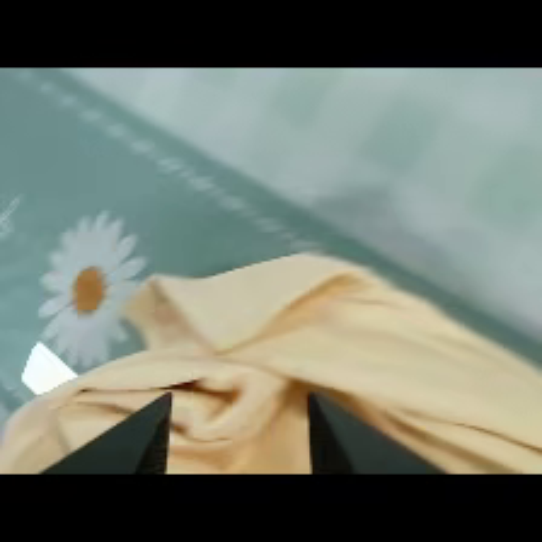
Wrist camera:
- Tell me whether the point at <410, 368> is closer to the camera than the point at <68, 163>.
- Yes
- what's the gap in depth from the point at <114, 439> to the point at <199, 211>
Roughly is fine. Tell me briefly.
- Close to 0.26 meters.
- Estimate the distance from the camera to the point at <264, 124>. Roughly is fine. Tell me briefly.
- 0.38 meters.
